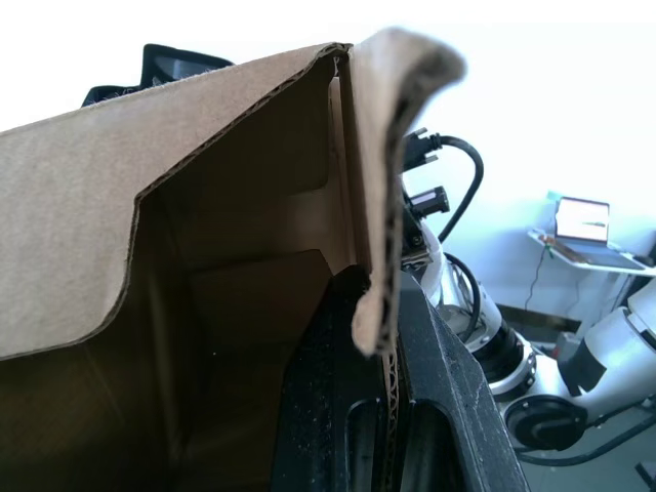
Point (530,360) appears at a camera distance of 0.33 meters.
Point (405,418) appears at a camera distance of 0.06 meters.
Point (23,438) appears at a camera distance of 0.08 meters.
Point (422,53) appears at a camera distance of 0.06 meters.
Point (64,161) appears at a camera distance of 0.06 meters.
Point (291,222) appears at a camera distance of 0.13 meters.
